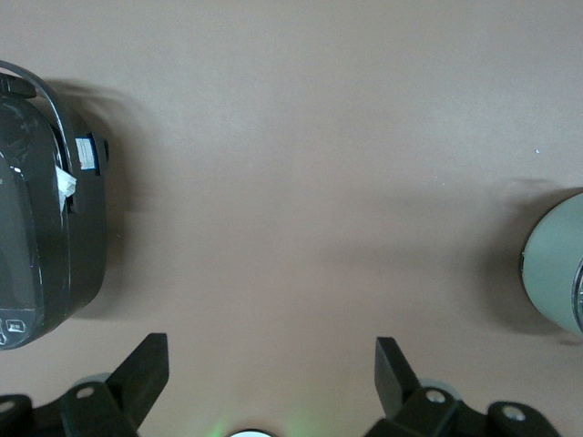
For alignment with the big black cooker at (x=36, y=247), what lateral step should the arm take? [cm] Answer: Maybe 31.3cm left.
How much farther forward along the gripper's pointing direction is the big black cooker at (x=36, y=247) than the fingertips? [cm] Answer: Around 27.5cm to go.
